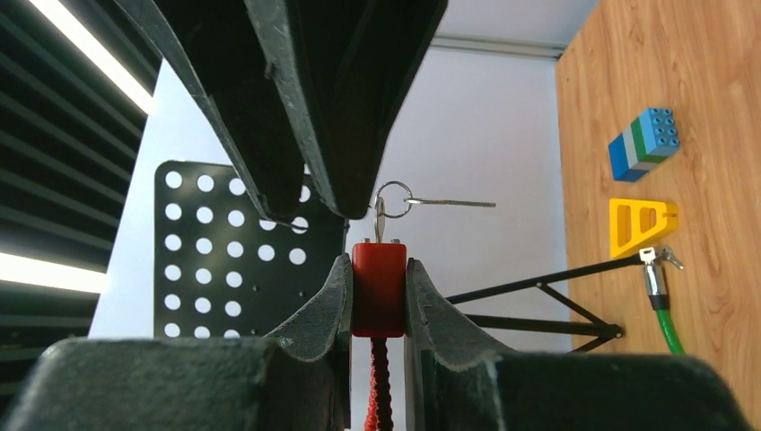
How broad is the blue-and-green brick block?
Answer: ~68 millimeters
camera to the blue-and-green brick block distance pls
Answer: ~519 millimeters
